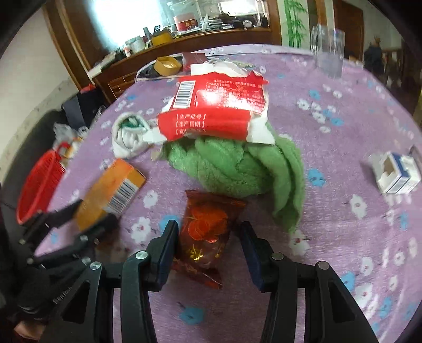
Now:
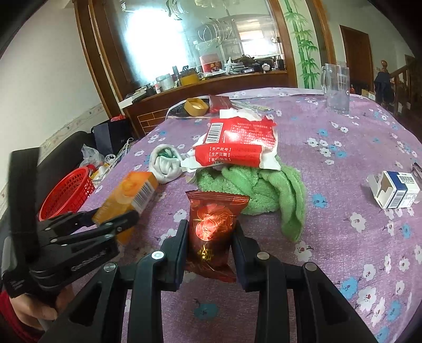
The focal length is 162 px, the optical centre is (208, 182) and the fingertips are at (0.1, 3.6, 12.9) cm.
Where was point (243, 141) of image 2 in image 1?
[222, 103]
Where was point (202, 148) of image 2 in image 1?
[168, 116]
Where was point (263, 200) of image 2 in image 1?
[251, 181]
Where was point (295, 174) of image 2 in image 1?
[295, 151]
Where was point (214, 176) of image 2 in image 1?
[186, 148]
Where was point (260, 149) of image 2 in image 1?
[248, 117]
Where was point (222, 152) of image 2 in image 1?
[194, 121]
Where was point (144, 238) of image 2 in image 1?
[117, 230]
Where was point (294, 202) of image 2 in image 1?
[291, 186]
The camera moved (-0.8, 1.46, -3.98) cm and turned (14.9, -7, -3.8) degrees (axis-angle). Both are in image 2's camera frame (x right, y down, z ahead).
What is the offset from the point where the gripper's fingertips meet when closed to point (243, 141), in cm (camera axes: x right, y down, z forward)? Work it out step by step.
Same point in image 1: (222, 103)
Lens distortion: too large to triangulate
Depth ≈ 17.2 cm
Right of the camera ≈ 3.9 cm
Down from the camera ≈ -4.5 cm
From the fingertips = (right, down, depth) − fingertips = (3.9, -4.5, 17.2) − (0.1, 3.6, 12.9) = (3.8, -8.1, 4.3) cm
Would closing now pinch that exact spot? no
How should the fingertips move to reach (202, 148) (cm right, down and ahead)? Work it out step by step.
Same point in image 1: (168, 116)
Lens distortion: too large to triangulate
Depth ≈ 15.9 cm
Right of the camera = (x − centre x) × depth ÷ focal length = (202 − 208) × 15.9 ÷ 162 = -0.6 cm
Down from the camera = (y − centre y) × depth ÷ focal length = (148 − 182) × 15.9 ÷ 162 = -3.3 cm
From the fingertips = (right, down, depth) − fingertips = (-0.6, -3.3, 15.9) − (0.1, 3.6, 12.9) = (-0.7, -6.9, 3.0) cm
Would closing now pinch that exact spot? no
